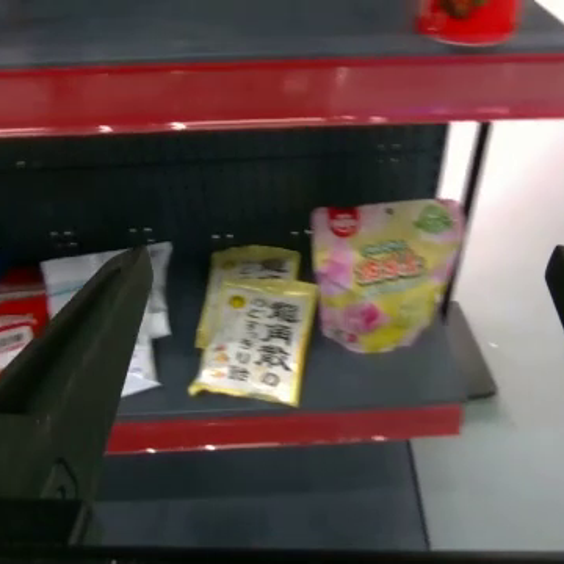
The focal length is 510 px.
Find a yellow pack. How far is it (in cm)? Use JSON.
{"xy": [383, 243], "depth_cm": 58.9}
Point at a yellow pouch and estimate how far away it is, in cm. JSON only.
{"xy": [257, 345], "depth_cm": 66.3}
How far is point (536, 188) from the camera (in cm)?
174.7
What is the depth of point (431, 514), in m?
1.035
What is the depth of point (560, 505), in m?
1.050
